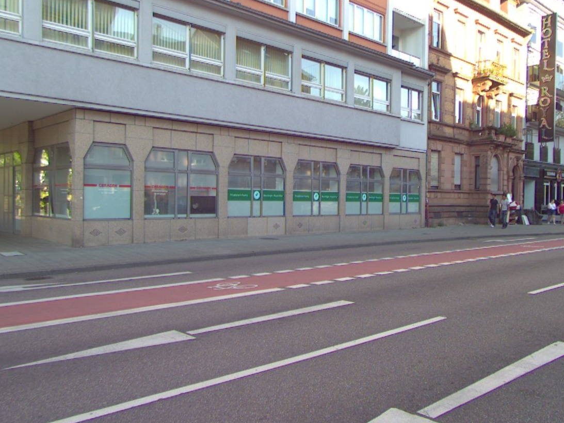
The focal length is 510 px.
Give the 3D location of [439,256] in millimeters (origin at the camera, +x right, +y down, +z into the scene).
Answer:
(4450, 1215, 14816)

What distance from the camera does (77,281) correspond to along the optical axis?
396 inches

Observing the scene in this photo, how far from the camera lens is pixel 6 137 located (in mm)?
19136

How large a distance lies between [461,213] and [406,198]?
591cm

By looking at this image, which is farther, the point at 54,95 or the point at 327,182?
the point at 327,182

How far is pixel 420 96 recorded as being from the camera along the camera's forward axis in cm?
2798

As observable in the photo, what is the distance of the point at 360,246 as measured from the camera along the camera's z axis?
17.8 m

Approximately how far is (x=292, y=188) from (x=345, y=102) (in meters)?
4.60

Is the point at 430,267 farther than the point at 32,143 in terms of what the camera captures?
No

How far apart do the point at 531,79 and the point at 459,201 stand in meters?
13.2

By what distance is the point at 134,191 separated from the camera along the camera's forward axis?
16.0 metres

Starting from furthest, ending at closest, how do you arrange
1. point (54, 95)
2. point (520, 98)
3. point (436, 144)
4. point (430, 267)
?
point (520, 98) → point (436, 144) → point (54, 95) → point (430, 267)

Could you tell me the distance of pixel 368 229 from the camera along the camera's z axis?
2356cm

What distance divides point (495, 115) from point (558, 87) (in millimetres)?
5745

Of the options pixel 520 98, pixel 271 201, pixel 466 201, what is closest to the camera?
pixel 271 201

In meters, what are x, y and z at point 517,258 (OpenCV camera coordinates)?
(6.45, 1.23, 14.44)

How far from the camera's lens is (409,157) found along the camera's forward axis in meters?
26.9

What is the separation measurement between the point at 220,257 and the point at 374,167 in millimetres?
13384

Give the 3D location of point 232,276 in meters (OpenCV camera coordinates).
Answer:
(-1.03, 1.31, 10.69)

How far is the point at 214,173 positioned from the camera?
60.1 ft

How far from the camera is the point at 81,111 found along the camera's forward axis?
581 inches

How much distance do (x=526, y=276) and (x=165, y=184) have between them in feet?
36.0
